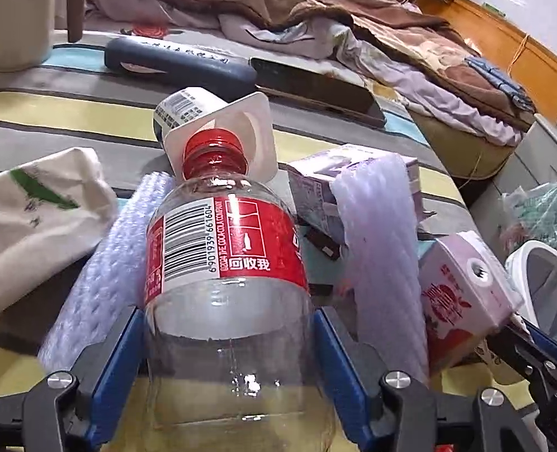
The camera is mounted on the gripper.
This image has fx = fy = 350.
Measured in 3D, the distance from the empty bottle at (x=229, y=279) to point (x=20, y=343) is 0.103 metres.
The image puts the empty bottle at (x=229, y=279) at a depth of 0.101 metres.
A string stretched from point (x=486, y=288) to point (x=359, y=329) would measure 0.061 metres.
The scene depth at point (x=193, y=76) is 0.278 metres.
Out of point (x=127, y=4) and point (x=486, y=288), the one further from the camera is point (x=127, y=4).
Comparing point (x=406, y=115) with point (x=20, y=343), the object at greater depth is point (x=406, y=115).
